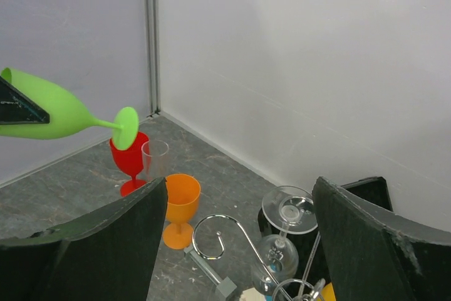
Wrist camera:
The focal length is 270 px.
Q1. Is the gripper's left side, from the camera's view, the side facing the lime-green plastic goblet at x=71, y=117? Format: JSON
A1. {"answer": "yes"}

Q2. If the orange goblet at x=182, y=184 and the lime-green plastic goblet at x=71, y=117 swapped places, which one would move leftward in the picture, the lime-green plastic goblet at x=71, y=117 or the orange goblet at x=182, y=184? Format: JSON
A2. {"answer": "the orange goblet"}

